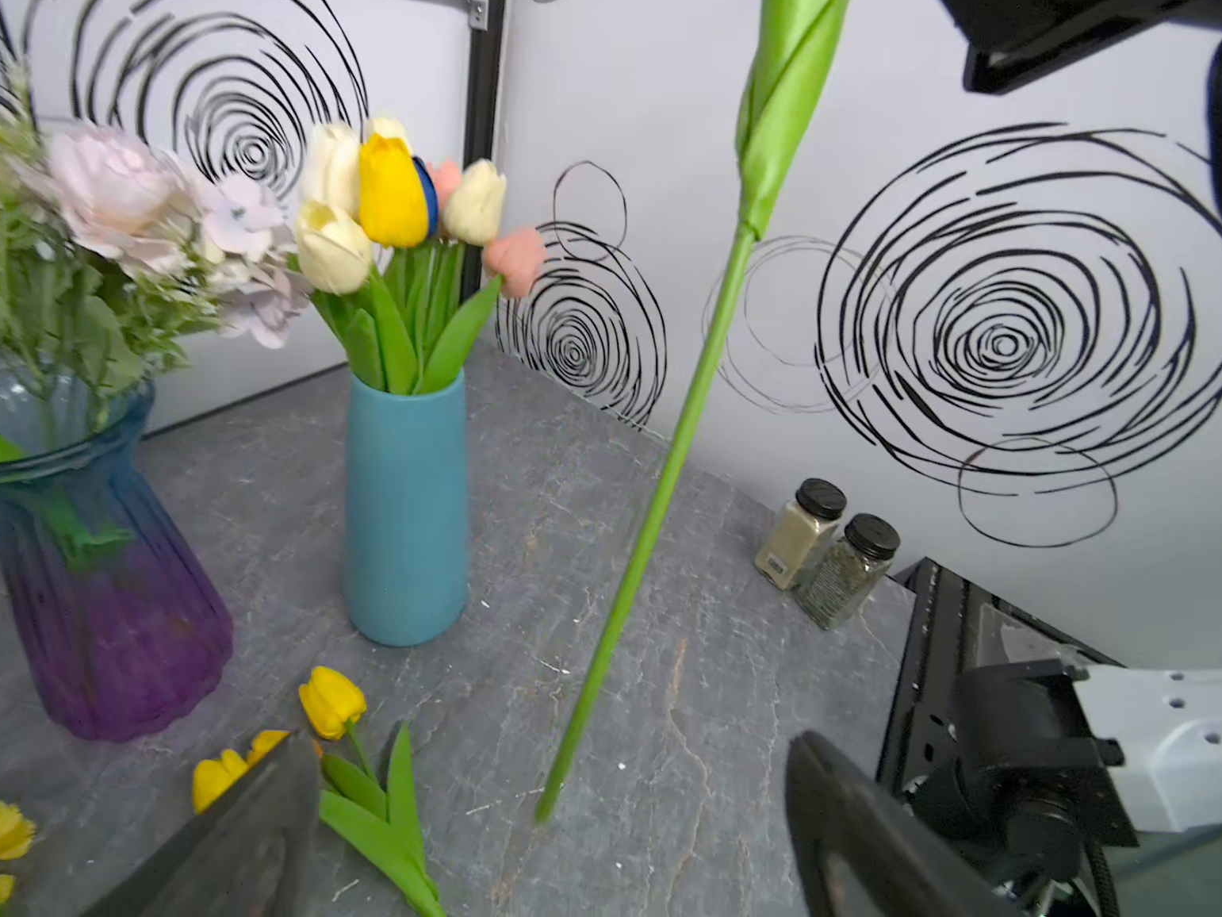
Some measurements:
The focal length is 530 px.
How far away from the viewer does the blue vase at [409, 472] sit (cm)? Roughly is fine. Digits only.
34

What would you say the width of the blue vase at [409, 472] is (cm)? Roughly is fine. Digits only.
8

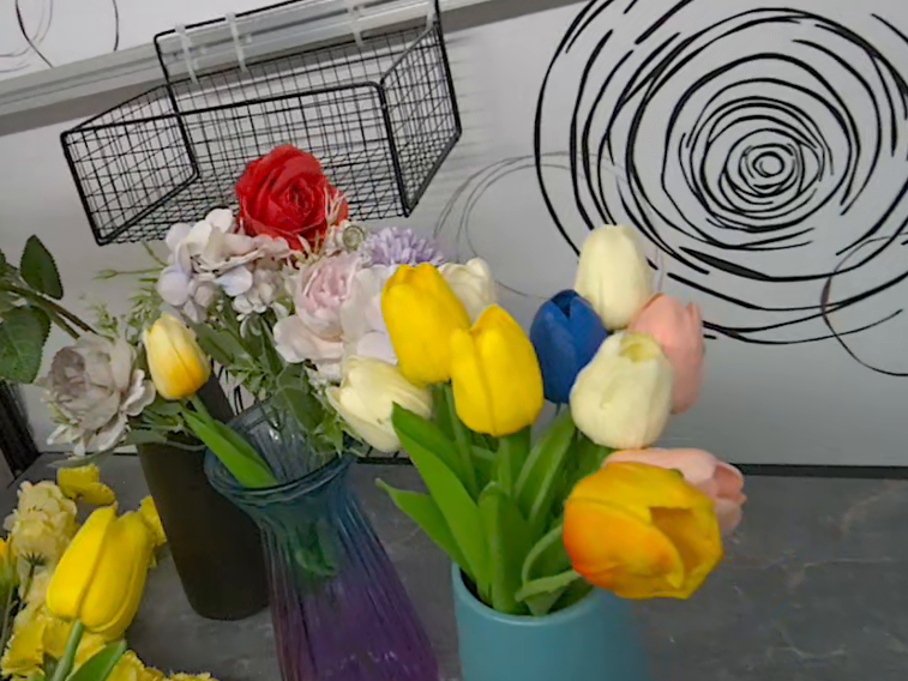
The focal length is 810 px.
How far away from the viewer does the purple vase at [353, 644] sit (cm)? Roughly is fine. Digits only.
50

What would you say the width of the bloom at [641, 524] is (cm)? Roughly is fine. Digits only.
4

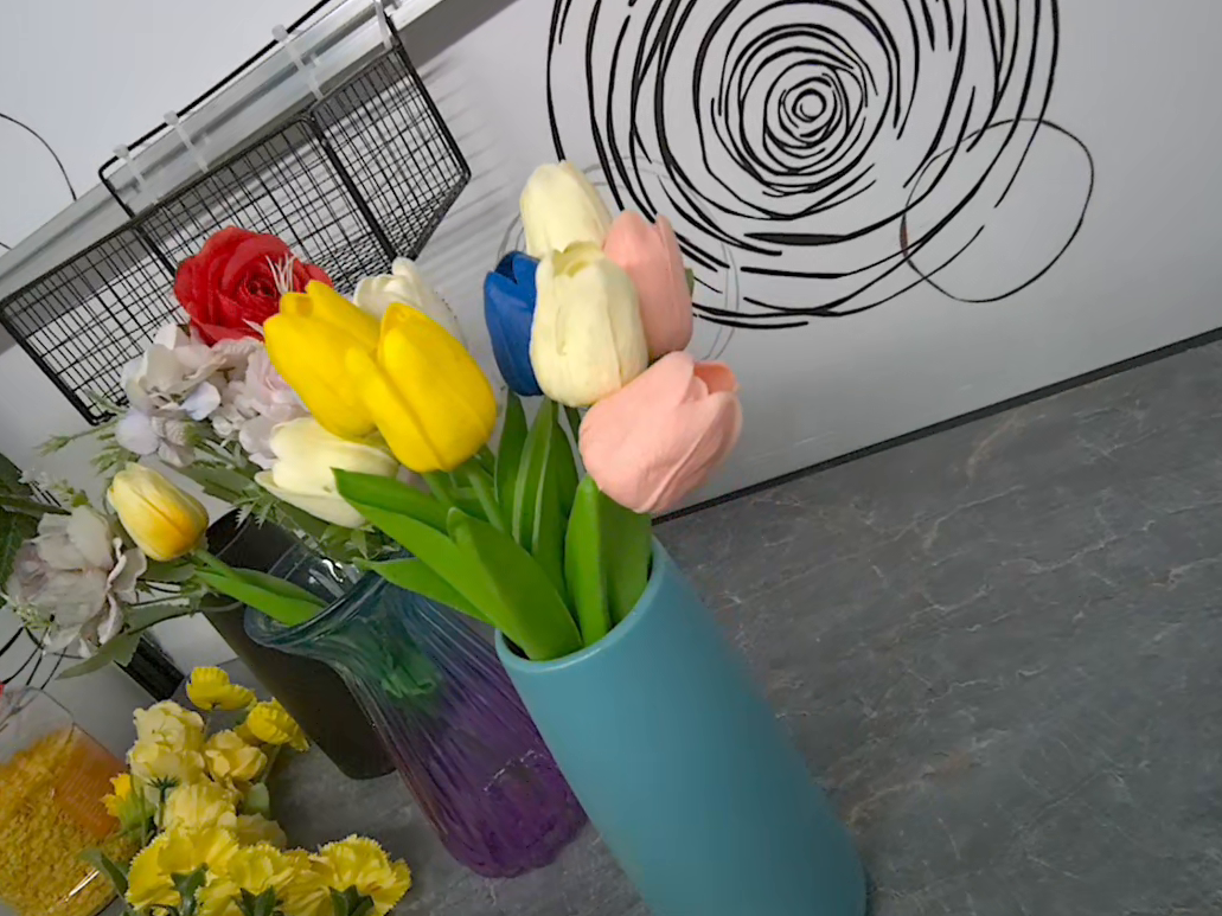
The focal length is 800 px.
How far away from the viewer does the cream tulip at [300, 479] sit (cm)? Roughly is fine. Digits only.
26

